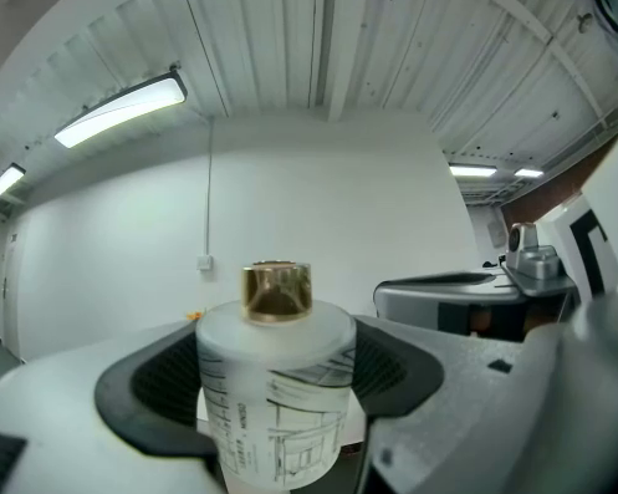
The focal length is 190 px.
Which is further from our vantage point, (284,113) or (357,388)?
(284,113)

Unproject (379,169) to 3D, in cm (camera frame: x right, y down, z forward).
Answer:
(54.6, -56.8, 133.3)

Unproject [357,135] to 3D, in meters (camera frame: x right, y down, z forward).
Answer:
(0.422, -0.901, 1.386)

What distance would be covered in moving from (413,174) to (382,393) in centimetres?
163.8

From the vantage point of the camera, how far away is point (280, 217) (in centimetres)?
117.0

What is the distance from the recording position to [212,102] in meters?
1.140

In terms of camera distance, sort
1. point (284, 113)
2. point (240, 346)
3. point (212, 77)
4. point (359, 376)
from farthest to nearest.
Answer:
point (284, 113), point (212, 77), point (359, 376), point (240, 346)

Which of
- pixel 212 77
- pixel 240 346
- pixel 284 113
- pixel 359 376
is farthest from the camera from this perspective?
pixel 284 113

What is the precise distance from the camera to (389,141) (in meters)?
1.410

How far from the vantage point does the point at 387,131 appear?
1.434 m

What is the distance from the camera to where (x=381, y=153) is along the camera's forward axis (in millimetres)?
1368

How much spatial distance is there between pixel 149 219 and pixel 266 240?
0.907 m

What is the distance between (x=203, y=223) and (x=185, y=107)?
103.5cm

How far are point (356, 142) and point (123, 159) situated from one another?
2.118 meters

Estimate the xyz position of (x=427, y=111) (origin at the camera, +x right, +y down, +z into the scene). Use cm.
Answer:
(128.5, -135.5, 155.4)

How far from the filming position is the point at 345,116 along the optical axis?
1.421 m

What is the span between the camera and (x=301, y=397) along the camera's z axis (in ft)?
0.246

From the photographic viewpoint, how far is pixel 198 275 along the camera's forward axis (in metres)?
1.036

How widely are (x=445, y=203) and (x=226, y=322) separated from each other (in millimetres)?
1729

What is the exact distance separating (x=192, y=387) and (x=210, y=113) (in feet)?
6.092

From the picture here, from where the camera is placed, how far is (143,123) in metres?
1.053

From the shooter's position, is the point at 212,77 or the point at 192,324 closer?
the point at 192,324

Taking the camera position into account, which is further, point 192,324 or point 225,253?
point 225,253
